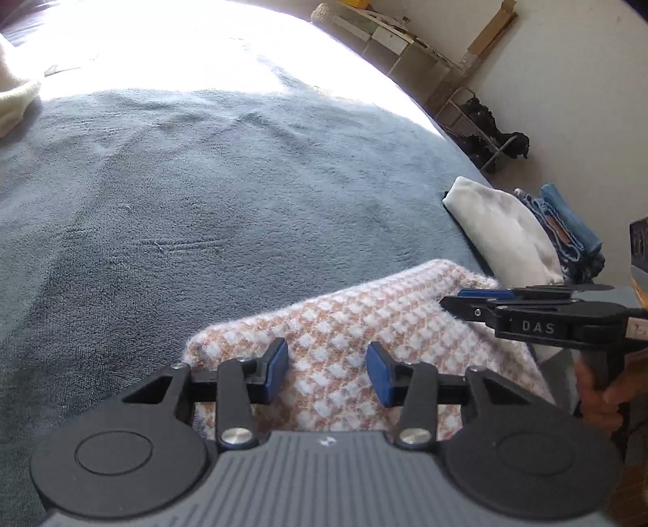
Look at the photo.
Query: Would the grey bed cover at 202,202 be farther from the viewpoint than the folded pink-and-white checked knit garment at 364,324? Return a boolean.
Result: true
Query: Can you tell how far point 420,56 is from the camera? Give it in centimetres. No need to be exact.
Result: 136 cm
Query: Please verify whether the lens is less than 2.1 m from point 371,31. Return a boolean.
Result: true
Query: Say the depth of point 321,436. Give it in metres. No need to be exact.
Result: 0.06 m
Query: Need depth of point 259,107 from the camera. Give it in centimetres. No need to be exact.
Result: 38 cm
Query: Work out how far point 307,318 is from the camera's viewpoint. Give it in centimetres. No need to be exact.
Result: 17 cm
